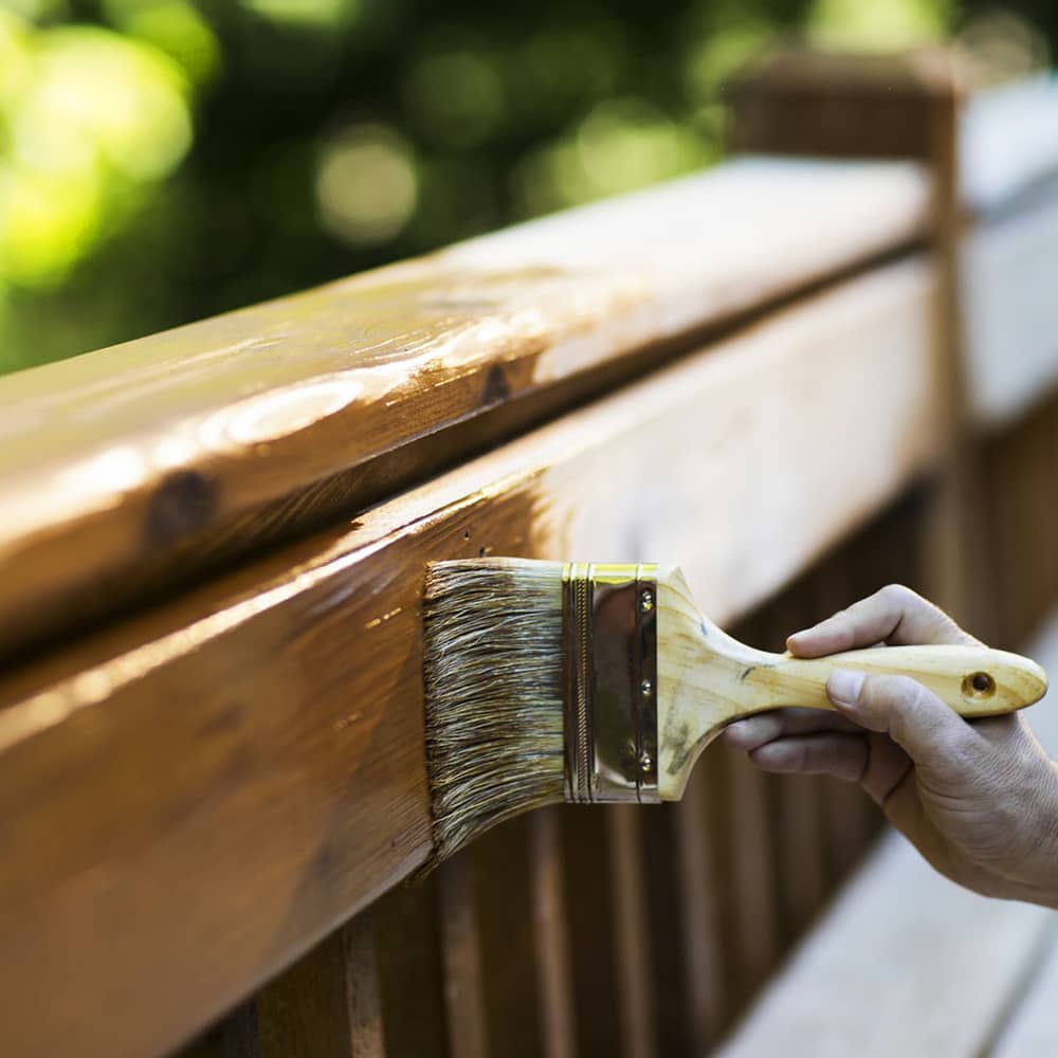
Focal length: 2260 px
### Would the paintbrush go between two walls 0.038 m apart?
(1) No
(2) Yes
1

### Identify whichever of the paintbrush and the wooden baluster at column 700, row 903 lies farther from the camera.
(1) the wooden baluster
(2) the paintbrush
1

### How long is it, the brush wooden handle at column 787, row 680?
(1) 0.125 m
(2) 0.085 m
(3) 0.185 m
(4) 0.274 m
1

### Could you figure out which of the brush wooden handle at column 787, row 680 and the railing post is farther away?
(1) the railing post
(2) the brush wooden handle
1

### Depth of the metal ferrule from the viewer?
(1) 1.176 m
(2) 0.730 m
2

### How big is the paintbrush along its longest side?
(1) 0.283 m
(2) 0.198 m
2

